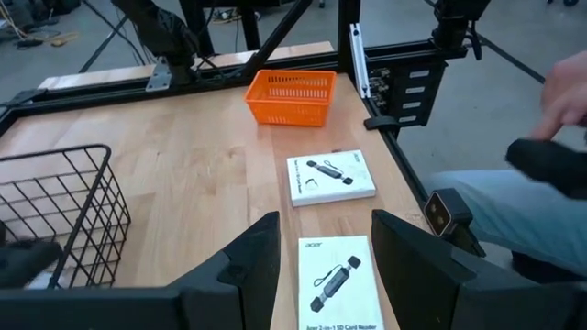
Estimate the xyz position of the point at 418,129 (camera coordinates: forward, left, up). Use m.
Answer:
(1.765, -0.731, 0.228)

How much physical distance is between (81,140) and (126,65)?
2.592 metres

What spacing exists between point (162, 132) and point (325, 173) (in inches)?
12.85

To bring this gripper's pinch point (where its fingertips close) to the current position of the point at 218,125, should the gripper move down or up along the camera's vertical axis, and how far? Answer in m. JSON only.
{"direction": "up", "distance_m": 0.100}

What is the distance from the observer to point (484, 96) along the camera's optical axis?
1.974 meters

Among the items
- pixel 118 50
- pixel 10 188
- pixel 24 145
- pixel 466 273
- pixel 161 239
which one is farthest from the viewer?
pixel 118 50

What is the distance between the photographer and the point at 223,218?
16.02 inches

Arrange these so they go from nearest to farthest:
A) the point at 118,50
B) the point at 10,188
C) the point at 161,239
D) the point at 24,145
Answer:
the point at 161,239, the point at 10,188, the point at 24,145, the point at 118,50

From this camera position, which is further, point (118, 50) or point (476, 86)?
point (118, 50)

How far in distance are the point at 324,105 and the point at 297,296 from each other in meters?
0.301

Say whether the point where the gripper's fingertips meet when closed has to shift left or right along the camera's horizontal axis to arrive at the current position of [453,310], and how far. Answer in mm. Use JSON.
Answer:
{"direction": "right", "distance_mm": 22}

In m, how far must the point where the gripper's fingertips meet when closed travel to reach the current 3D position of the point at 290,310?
0.245

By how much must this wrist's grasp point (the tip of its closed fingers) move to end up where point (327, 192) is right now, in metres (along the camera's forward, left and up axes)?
(0.300, -0.034, -0.014)

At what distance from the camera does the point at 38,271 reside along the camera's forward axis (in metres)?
0.234

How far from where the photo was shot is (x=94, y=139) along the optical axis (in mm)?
554

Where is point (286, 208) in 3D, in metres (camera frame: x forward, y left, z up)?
(0.411, 0.013, -0.056)

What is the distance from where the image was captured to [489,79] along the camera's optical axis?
6.987 feet

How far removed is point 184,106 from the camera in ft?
2.012

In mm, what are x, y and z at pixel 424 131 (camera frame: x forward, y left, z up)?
(1755, -760, 216)

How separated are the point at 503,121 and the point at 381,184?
5.865ft

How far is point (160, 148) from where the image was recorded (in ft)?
1.717

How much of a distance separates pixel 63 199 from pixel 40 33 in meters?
4.324

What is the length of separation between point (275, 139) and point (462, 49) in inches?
19.57

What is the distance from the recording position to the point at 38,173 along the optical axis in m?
0.497

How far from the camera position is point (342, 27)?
0.603m

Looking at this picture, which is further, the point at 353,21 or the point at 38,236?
the point at 353,21

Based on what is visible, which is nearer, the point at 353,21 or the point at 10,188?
the point at 10,188
